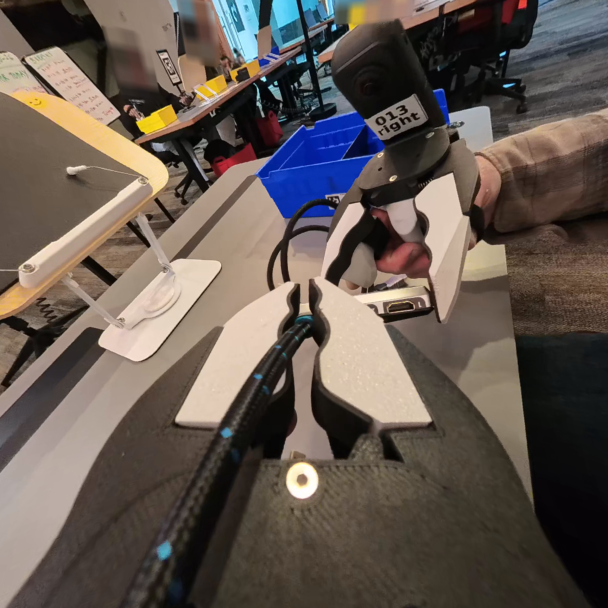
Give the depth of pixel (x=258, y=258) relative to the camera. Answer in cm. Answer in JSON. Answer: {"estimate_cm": 47.6}
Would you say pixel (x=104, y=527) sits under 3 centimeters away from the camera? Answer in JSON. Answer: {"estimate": false}
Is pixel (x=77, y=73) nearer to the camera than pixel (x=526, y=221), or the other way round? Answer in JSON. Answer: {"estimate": "pixel (x=526, y=221)"}
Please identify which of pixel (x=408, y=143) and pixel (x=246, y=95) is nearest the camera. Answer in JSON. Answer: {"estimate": "pixel (x=408, y=143)"}
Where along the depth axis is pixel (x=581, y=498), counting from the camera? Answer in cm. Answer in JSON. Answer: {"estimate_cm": 19.8}
